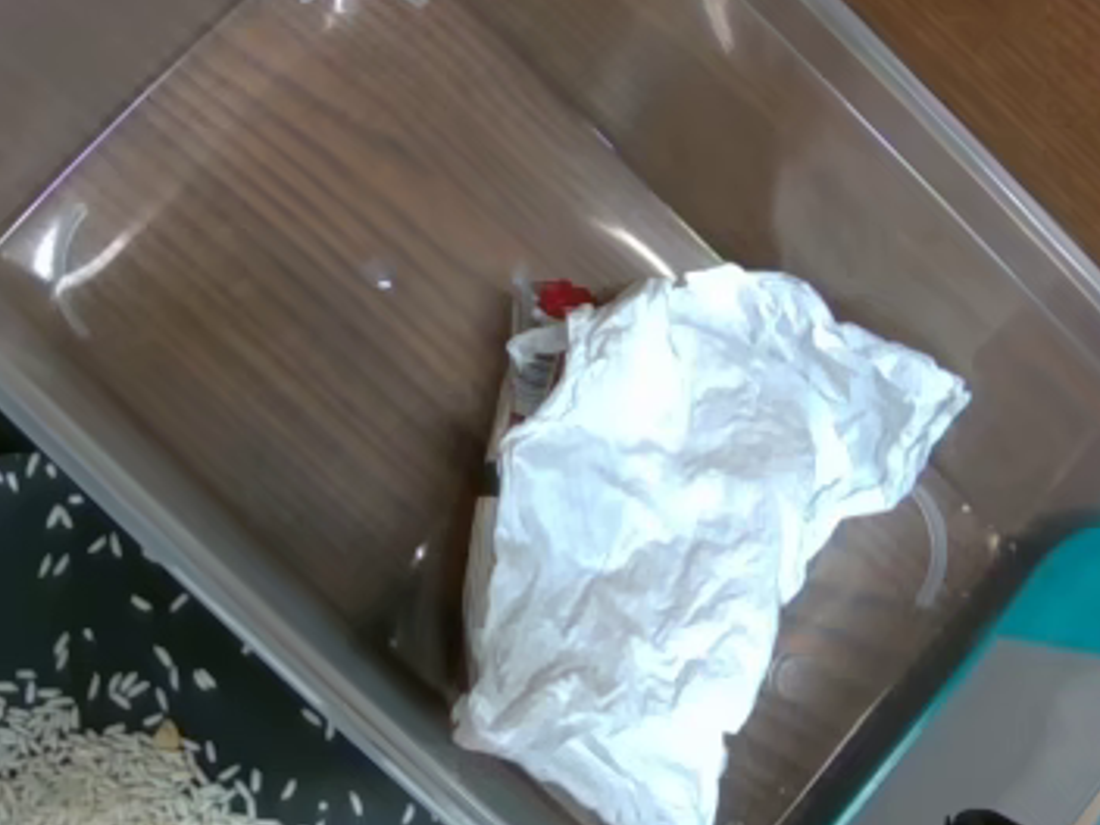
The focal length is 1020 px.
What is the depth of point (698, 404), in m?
0.28
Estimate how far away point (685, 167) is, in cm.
30.6
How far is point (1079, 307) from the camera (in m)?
0.23
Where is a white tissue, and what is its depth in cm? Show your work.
Location: (735, 426)
Opposite edges: (498, 464), (779, 614)
Size in the image = sqrt((779 - 498)^2 + (614 - 464)^2) = 319 px
True size ≈ 8.0 cm
Depth = focal length * true size / size in the image = 1020 * 8.0 / 319 = 25.6 cm
